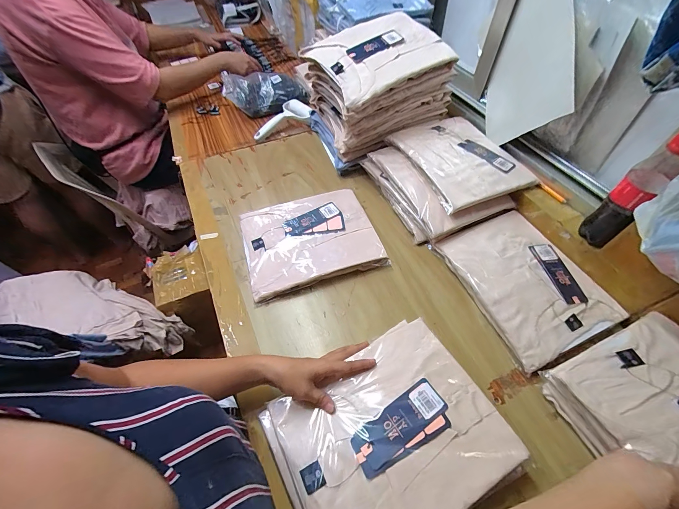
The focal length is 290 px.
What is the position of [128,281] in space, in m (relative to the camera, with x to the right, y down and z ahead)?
(-1.147, 0.148, 1.579)

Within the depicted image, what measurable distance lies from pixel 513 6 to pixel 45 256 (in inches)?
81.17

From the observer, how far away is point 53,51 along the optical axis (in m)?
0.728

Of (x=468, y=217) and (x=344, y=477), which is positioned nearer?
(x=344, y=477)

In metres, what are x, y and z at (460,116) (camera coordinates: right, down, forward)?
(0.295, -0.337, 0.712)

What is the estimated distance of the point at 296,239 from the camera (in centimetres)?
56.6

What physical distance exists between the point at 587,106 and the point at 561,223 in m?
0.197

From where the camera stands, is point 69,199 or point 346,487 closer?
point 346,487

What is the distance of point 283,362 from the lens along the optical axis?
1.230 feet

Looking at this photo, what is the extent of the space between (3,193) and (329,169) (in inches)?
59.37

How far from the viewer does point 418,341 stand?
429mm

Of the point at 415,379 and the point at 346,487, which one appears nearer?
the point at 346,487

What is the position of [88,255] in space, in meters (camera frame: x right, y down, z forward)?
(-1.300, 0.003, 1.509)

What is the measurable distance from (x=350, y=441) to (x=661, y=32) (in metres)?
0.529

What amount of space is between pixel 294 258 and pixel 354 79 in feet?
1.240

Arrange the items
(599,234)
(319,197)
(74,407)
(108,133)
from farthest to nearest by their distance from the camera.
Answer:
(108,133)
(319,197)
(599,234)
(74,407)

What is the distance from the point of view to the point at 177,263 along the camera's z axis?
3.582 ft

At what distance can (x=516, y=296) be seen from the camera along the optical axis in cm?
48.9

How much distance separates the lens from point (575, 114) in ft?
1.671

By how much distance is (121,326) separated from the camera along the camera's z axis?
89.7 cm

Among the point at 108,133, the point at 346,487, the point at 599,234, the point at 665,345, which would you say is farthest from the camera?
the point at 108,133

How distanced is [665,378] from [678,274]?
0.469 feet

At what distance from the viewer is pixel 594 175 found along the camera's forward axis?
53.6 cm
